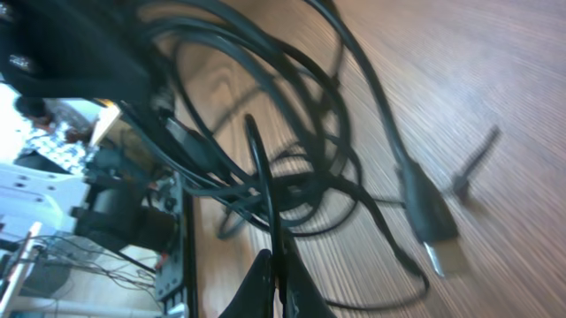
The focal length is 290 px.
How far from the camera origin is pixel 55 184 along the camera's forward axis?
353 mm

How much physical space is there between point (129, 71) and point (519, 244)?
25.5 centimetres

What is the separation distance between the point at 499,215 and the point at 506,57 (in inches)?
5.84

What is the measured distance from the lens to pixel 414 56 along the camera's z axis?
32.8 cm

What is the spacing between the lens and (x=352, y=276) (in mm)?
264

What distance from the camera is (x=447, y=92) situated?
0.924 feet

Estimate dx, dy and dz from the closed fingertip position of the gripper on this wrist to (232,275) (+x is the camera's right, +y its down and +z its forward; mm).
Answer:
(-62, 117, 276)

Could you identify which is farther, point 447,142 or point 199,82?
point 199,82

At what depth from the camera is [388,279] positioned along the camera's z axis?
0.242 meters

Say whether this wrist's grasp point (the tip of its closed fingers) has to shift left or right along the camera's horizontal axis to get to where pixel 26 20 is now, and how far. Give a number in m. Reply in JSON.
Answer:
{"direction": "left", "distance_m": 0.090}

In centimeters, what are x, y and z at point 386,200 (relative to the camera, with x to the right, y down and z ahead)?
(10.2, 4.1, 27.4)

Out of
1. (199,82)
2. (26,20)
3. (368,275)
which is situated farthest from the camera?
(199,82)

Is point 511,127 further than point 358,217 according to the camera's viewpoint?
No

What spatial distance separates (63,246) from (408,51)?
48.2cm

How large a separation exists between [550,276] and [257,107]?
425 mm

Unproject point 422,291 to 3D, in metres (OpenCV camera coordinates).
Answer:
(0.111, 0.104, 0.223)

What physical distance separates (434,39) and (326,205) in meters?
0.222

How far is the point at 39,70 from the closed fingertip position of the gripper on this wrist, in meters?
0.117

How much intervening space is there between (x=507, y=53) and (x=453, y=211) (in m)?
0.156

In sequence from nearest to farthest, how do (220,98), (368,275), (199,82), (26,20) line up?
(26,20) < (368,275) < (220,98) < (199,82)

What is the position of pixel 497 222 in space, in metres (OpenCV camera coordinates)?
(0.161, 0.047, 0.210)

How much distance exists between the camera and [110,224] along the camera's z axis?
1.217ft

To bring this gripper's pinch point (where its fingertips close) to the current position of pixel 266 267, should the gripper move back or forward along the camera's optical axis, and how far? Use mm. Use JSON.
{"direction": "back", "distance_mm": 18}

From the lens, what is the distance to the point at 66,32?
0.096 meters

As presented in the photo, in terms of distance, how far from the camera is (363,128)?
1.088 ft

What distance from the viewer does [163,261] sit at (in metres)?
0.435

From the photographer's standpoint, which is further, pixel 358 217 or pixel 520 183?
pixel 358 217
